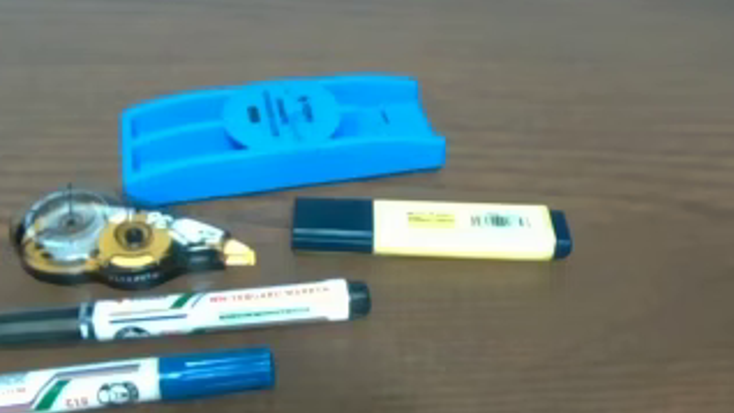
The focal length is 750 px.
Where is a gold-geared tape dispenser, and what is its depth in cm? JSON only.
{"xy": [86, 238], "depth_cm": 30.1}
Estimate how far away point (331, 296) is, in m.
0.284
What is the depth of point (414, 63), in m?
0.425
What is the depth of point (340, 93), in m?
0.357
